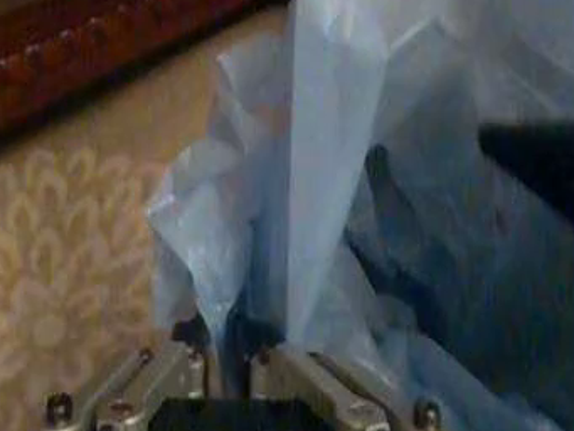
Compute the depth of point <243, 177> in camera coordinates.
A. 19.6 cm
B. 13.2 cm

A. 19.6 cm

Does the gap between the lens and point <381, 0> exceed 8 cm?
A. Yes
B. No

A. Yes

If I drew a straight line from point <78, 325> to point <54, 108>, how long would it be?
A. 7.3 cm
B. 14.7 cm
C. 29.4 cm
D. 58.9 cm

C. 29.4 cm

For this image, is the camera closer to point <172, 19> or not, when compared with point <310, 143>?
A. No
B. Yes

A. No

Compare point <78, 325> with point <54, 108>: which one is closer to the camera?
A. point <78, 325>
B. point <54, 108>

A. point <78, 325>

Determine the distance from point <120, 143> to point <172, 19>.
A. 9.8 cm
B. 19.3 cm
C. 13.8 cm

C. 13.8 cm

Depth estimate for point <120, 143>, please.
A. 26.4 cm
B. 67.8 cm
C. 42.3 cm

B. 67.8 cm

